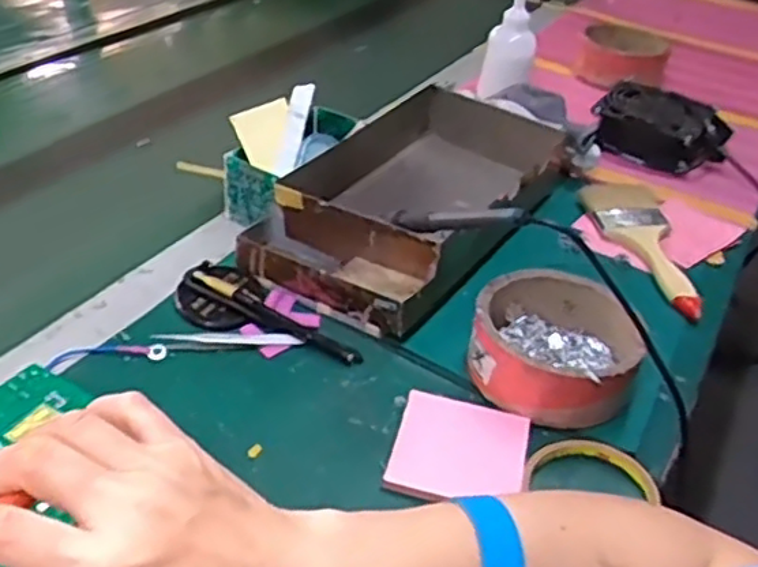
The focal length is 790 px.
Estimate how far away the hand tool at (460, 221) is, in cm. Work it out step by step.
Edges: (392, 222), (529, 216)
Actual size parallel to the image plane ~ 10.7 cm
Apparent size = sqrt((529 - 392)**2 + (222 - 216)**2) = 137 px
Depth = focal length * actual size / apparent size = 790 * 10.7 / 137 = 61.7 cm
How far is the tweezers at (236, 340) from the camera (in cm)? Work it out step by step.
Edges: (150, 337), (300, 340)
Actual size parallel to the image plane ~ 11.5 cm
Apparent size = sqrt((300 - 150)**2 + (340 - 337)**2) = 150 px
Depth = focal length * actual size / apparent size = 790 * 11.5 / 150 = 60.6 cm
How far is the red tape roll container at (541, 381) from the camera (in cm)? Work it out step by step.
Edges: (467, 350), (646, 350)
Actual size parallel to the image plane ~ 13.6 cm
Apparent size = 646 - 467 = 179 px
Depth = focal length * actual size / apparent size = 790 * 13.6 / 179 = 60.0 cm
